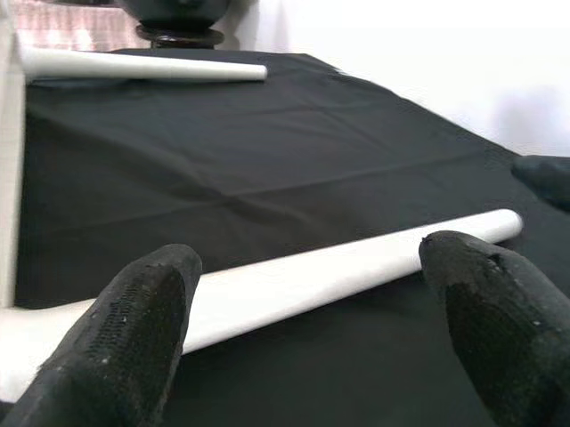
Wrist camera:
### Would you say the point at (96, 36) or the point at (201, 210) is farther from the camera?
the point at (96, 36)

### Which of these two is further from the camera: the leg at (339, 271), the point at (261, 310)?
the leg at (339, 271)

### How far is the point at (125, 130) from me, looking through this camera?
0.409m

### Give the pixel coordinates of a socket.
no socket in view

